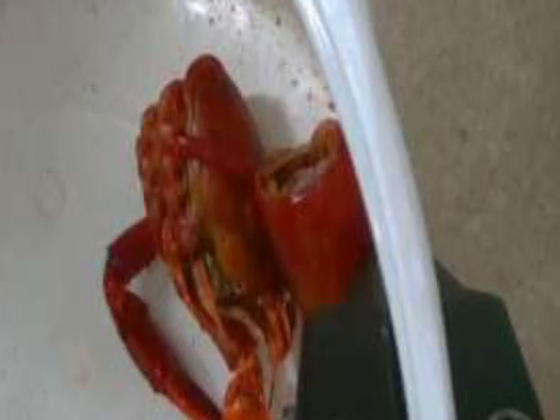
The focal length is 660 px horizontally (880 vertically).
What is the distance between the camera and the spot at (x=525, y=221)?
69.5 cm or so.
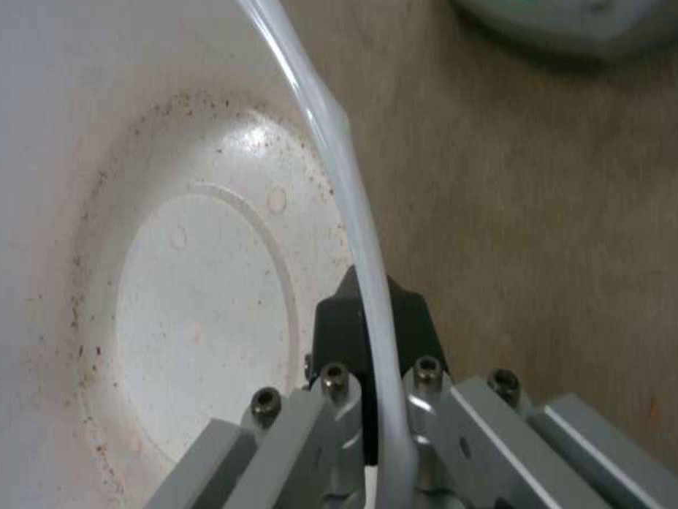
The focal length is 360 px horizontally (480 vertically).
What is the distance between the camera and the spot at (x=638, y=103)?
54.8 cm or so.
